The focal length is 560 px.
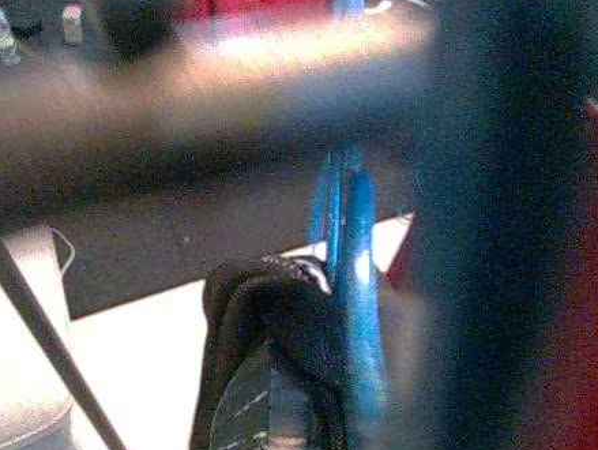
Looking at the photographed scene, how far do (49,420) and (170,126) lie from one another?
0.671 metres

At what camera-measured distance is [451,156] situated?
6.5 cm

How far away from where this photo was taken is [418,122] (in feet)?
0.223

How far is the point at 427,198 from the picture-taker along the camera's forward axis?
0.220ft

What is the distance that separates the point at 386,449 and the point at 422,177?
0.035 m

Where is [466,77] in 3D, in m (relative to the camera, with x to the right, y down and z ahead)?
(0.018, -0.016, 0.062)

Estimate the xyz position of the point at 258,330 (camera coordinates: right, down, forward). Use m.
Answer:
(-0.007, 0.017, 0.092)

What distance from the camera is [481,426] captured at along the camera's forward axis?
0.069 meters

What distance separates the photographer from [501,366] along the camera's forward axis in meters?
0.066

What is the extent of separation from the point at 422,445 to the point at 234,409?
2.6 cm

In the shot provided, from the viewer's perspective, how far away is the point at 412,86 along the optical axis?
0.222ft

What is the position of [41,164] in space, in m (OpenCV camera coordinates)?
(-0.029, -0.007, 0.060)

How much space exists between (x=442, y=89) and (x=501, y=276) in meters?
0.022

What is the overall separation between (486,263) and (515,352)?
1.2 centimetres

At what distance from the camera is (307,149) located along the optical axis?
70 mm

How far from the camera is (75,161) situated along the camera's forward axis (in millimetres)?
62

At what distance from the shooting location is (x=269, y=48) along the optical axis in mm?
65
